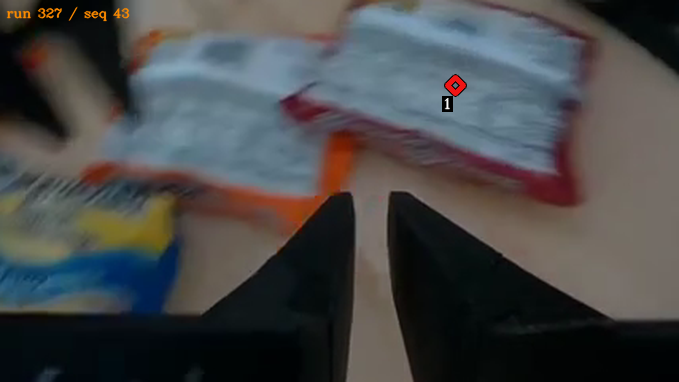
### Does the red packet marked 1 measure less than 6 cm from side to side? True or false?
False.

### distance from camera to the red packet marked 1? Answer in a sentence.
It's about 26.0 cm away.

